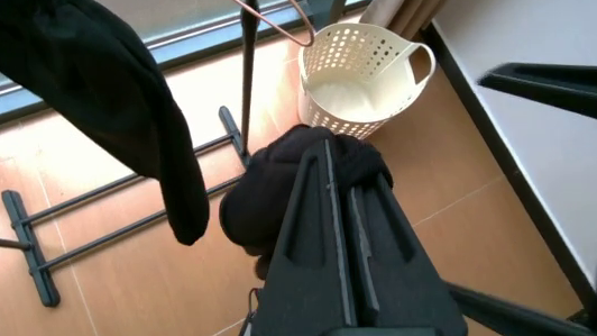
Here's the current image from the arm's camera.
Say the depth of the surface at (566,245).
1.443 meters
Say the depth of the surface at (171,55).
1.466 meters
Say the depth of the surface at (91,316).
1.213 meters
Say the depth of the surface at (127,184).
1.343 meters
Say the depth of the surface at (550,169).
1.399 meters
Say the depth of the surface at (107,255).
1.270 meters
